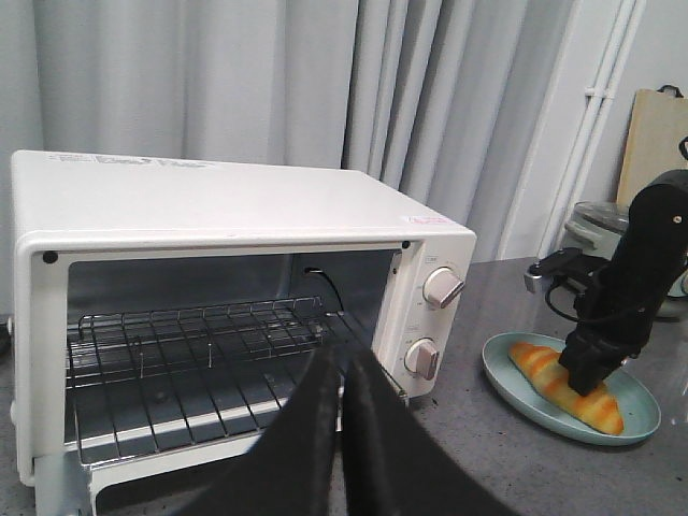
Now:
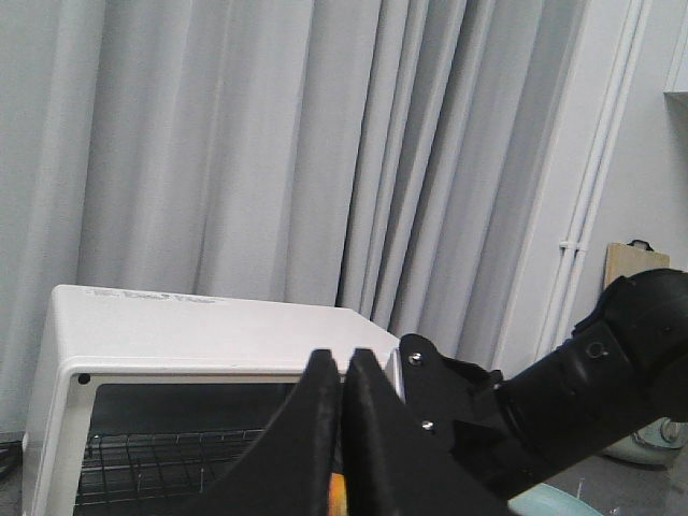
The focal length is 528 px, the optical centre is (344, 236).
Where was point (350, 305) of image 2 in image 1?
[358, 169]
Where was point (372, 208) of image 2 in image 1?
[379, 53]
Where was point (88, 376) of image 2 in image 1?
[55, 254]
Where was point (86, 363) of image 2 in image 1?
[50, 239]
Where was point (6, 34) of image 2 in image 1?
out of view
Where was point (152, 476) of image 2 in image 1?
[156, 353]
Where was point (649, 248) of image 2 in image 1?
[679, 95]
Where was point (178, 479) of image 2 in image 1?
[185, 355]
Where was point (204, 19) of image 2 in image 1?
out of view
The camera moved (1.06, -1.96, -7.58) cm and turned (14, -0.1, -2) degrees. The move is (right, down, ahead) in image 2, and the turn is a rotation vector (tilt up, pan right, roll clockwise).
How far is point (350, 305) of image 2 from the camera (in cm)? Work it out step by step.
Same point in image 1: (358, 169)
Lens distortion: small
Without the rotation = (358, 169) rotated by (-14, 0.1, 2) degrees = (359, 299)
Shift in x = 359 − 350 = 9 px, too small to triangulate
Depth ≈ 83.9 cm
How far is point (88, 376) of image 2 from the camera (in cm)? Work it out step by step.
Same point in image 1: (55, 254)
Lens distortion: small
Without the rotation = (55, 254) rotated by (-14, 0.1, 2) degrees = (43, 376)
Shift in x = 43 − 88 = -45 px
Pixels from centre = 43 − 344 = -301 px
Depth = (focal length × move right − pixels from centre × move ahead) ÷ shift = (528 × 1.06 − (-301) × (-7.58)) ÷ (-45) = (559.68 − 2281.58) ÷ (-45) = -1721.9 ÷ (-45) = 38.3 cm
